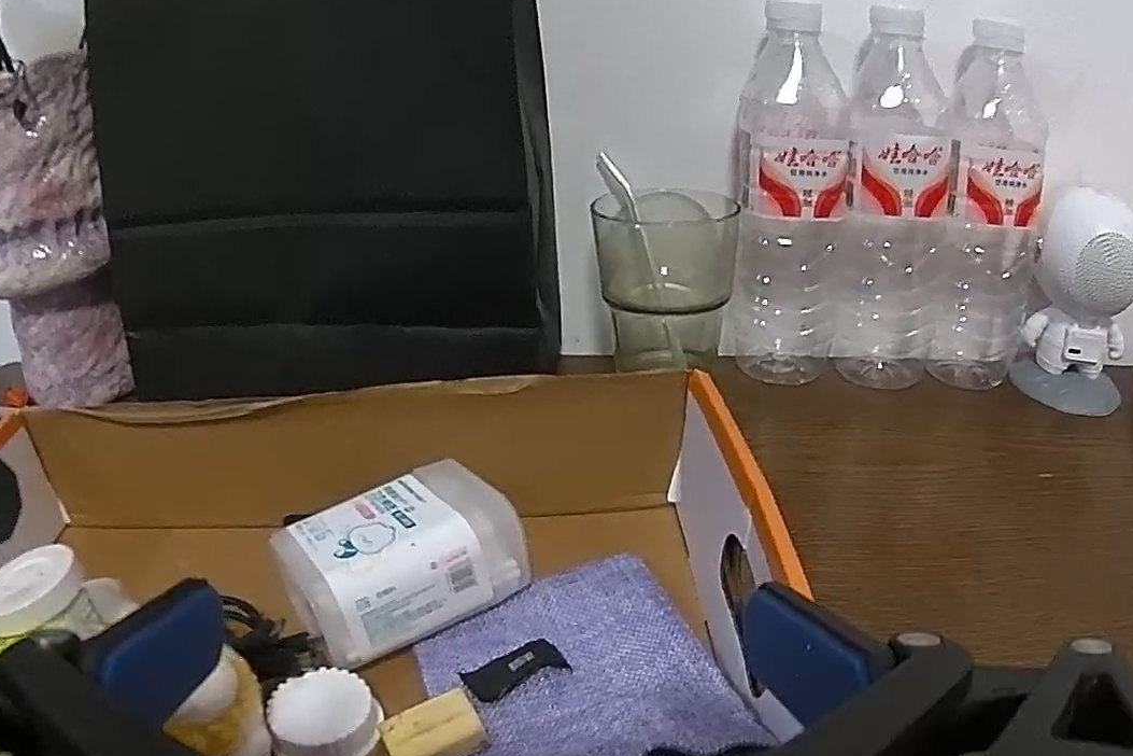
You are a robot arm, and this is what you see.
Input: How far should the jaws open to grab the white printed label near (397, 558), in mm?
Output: 54 millimetres
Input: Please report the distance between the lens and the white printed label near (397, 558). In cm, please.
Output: 27.2 centimetres
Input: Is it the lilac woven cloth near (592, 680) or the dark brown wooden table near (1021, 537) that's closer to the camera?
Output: the lilac woven cloth
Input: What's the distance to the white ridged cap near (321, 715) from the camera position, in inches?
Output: 9.6 inches
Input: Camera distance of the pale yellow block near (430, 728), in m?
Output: 0.240 metres
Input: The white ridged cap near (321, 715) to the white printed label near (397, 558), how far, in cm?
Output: 6.1 centimetres
